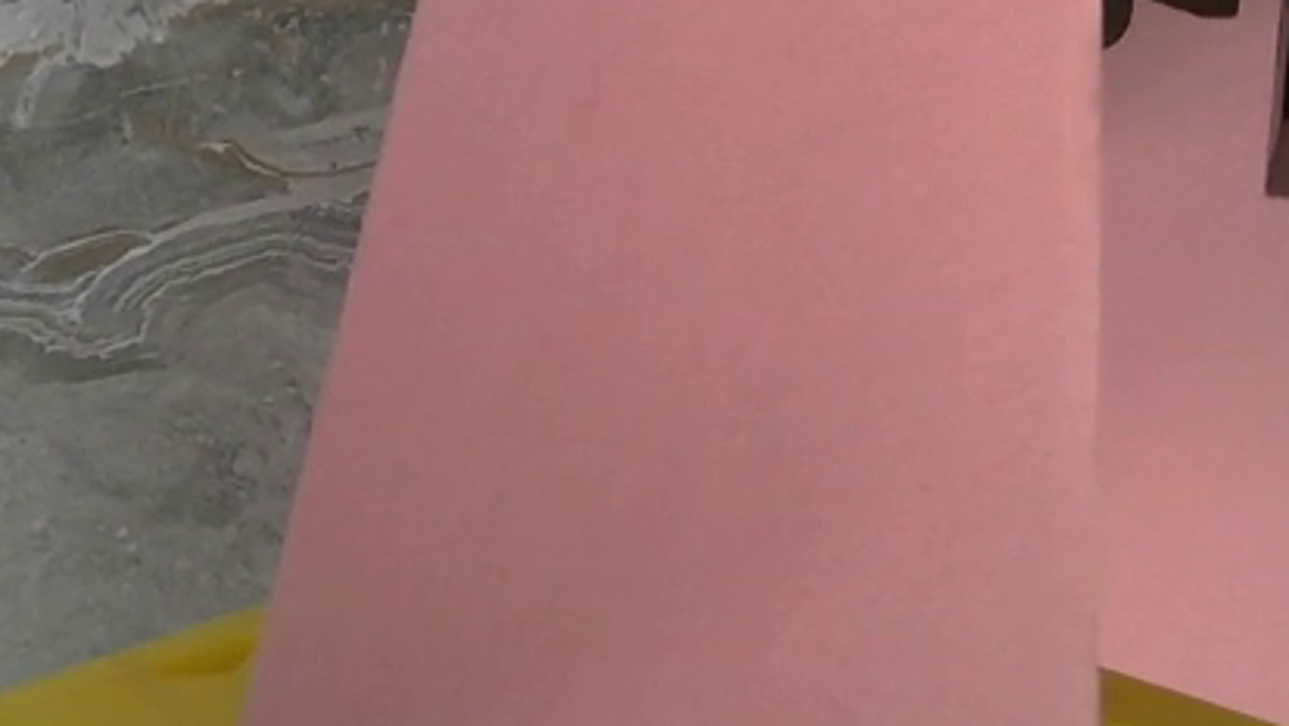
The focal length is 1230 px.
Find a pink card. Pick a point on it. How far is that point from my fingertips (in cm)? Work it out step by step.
Where the fingertips would meet: pixel (592, 673), depth ≈ 9.3 cm
Pink card: pixel (680, 640), depth ≈ 5.4 cm
Ahead = object depth - fingertip depth = 5.4 - 9.3 = -3.9 cm
Right of the fingertips ≈ 0.3 cm
Down from the fingertips ≈ -1.6 cm
Straight-line distance = sqrt(ahead^2 + right^2 + down^2) = sqrt((-3.9)^2 + 0.3^2 + (-1.6)^2) = 4.2 cm
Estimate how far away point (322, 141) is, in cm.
18.4
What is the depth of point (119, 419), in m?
0.164
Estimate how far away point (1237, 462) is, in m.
0.163
